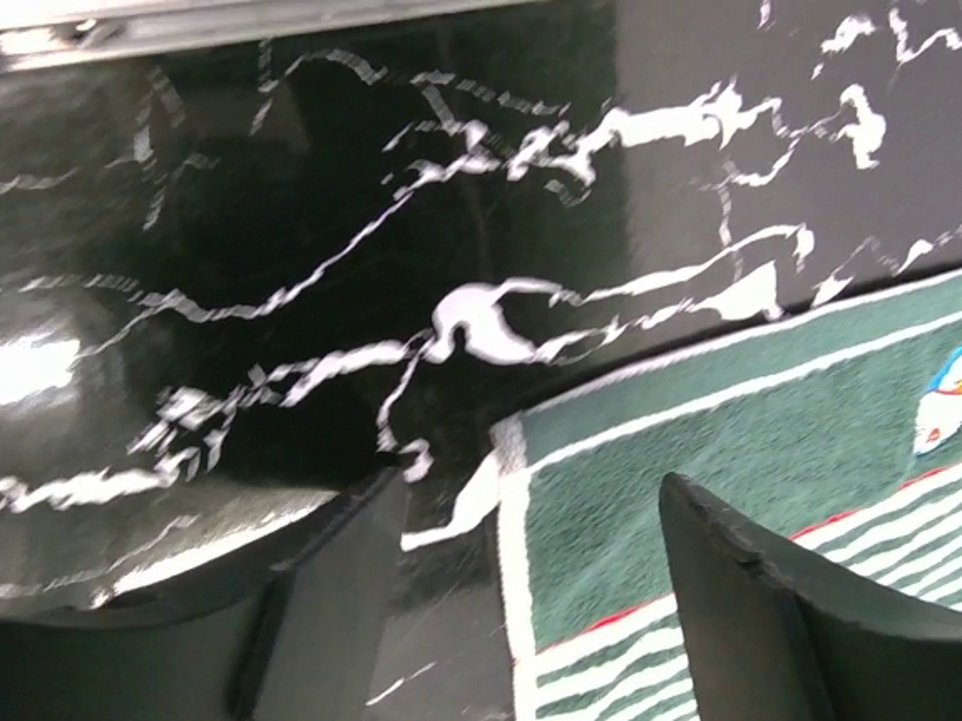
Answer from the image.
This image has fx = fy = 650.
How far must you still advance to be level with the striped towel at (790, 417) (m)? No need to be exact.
0.05 metres
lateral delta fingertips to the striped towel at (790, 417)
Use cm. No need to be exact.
right: 8 centimetres
